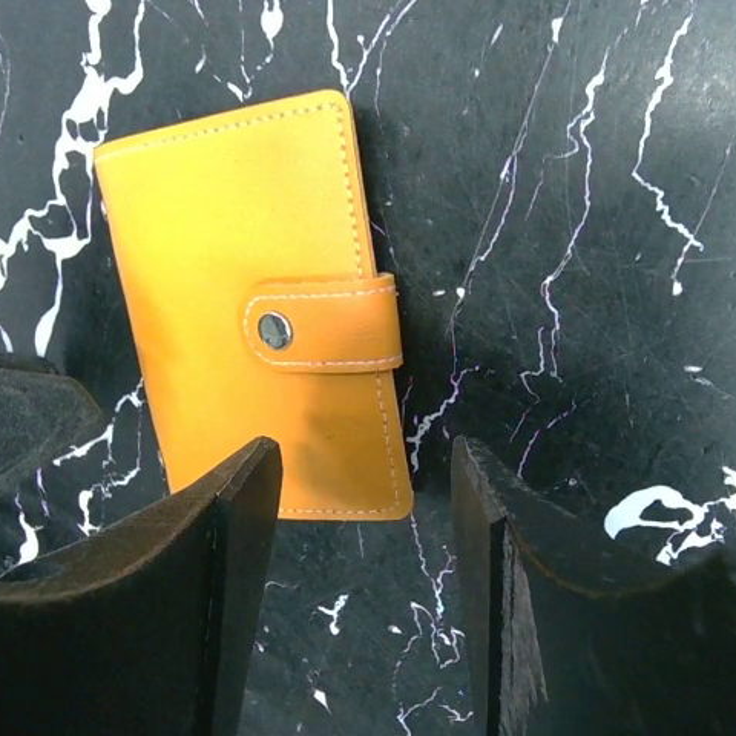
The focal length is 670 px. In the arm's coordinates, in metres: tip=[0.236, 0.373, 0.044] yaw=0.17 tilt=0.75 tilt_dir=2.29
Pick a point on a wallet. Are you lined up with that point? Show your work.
Wallet: at (256, 290)
Where the gripper would land, going straight down: (387, 434)
Gap right in the picture: about -0.031 m
Gap up in the picture: about 0.034 m
Picture right, in the arm's axes = (cos(yaw), sin(yaw)) = (cos(0.17), sin(0.17)) = (0.986, 0.169)
Picture up, in the arm's axes = (-sin(yaw), cos(yaw)) = (-0.169, 0.986)
Move = gap right * picture right + gap up * picture up = -0.031 * (0.986, 0.169) + 0.034 * (-0.169, 0.986) = (-0.036, 0.028) m
Goal = tip + move = (0.236, 0.373) + (-0.036, 0.028) = (0.200, 0.401) m
Length of the move = sqrt((-0.036)^2 + 0.028^2) = 0.046 m
Lined up (within 0.02 m)? 0.046 >= 0.02, so no
